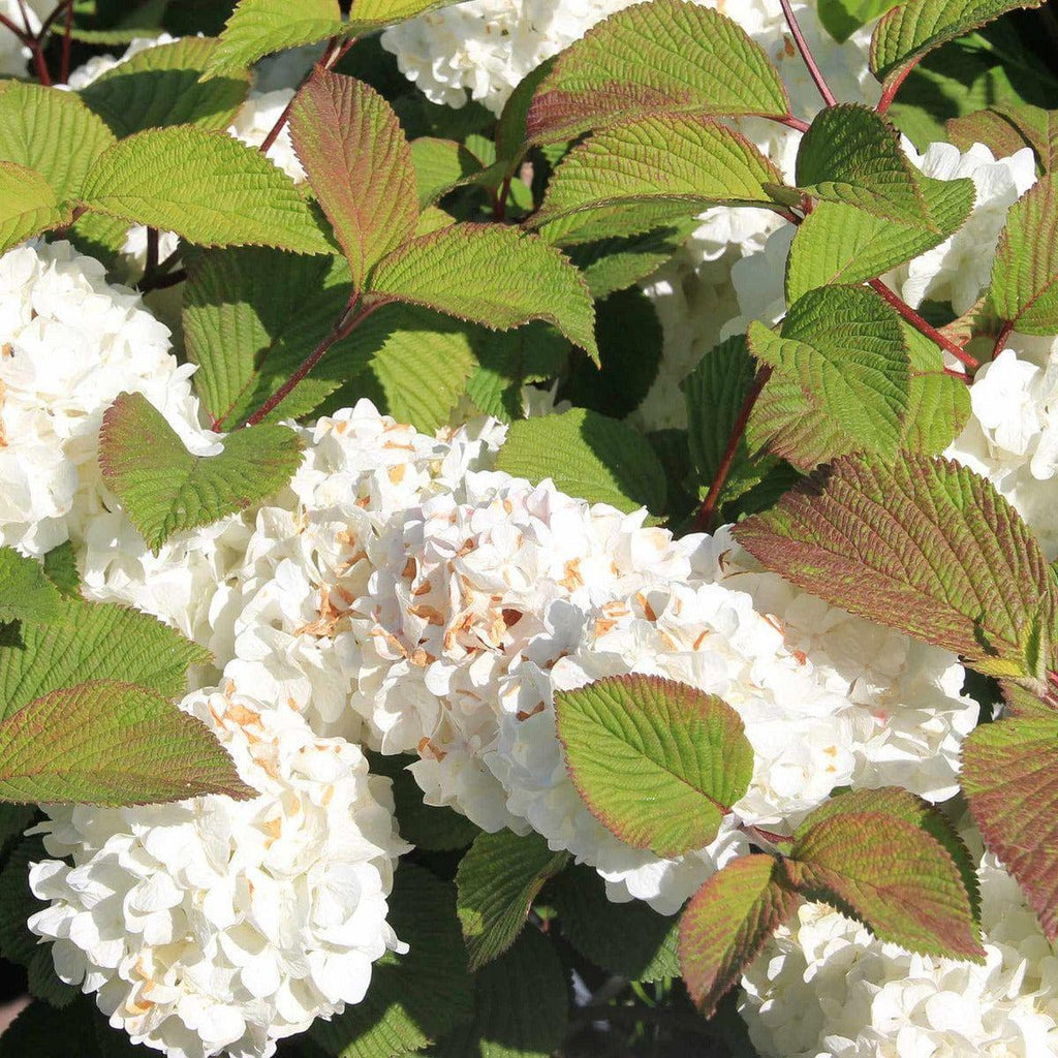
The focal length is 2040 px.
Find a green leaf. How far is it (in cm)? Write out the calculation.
Pixel: (659, 167)
Edges: (552, 178), (765, 159)
Size in pixels = sqrt((765 - 552)**2 + (178 - 159)**2) = 214 px
Physical size ~ 5.7 cm
Depth = focal length * physical size / size in pixels = 2040 * 5.7 / 214 = 54.3 cm
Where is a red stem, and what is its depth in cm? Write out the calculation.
Pixel: (730, 453)
Edges: (701, 531), (766, 364)
Size in pixels = sqrt((766 - 701)**2 + (531 - 364)**2) = 179 px
Physical size ~ 4.8 cm
Depth = focal length * physical size / size in pixels = 2040 * 4.8 / 179 = 54.7 cm
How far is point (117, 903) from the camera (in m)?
0.499
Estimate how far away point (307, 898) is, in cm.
49.4
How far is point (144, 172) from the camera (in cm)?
56.0
